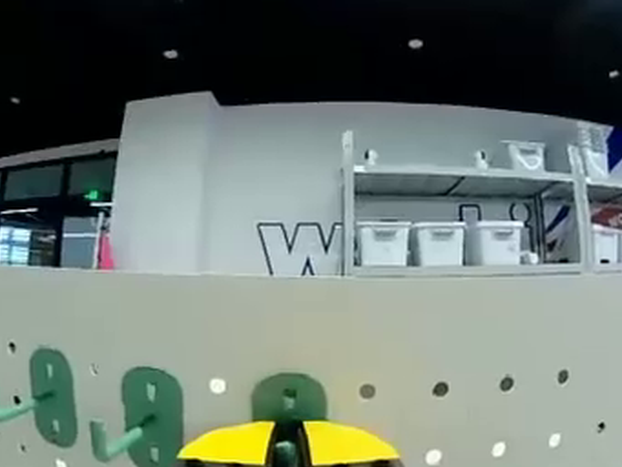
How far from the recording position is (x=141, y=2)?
1837 millimetres

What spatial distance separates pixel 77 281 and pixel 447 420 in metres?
0.147

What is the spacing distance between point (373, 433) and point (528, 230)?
115.23 inches

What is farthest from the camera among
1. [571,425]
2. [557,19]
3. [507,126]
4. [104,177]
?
[104,177]

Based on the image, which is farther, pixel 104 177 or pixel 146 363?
pixel 104 177

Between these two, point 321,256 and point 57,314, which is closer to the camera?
point 57,314

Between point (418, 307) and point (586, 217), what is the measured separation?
2.422m

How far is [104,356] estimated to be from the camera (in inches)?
4.96

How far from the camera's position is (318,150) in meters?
2.784

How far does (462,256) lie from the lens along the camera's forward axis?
2.045 metres

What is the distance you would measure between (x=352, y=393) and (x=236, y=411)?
0.040 metres

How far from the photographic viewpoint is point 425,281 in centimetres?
12.4

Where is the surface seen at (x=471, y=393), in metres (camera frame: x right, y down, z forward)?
(0.056, 0.055, 0.118)

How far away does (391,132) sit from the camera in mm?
2782

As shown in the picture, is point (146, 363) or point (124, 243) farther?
point (124, 243)

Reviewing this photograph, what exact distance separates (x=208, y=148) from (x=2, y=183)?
280.1cm

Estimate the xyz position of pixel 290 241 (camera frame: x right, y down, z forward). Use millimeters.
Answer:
(-137, 57, 2660)

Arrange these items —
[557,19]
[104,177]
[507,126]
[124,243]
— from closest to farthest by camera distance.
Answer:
1. [557,19]
2. [124,243]
3. [507,126]
4. [104,177]

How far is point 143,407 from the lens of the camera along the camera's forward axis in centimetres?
12.3

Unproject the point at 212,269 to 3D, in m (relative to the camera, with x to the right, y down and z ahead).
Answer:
(-0.689, 0.250, 2.645)

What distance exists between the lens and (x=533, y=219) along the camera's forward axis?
2551mm

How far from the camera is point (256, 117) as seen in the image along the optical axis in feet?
9.417

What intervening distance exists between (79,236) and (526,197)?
12.766 feet
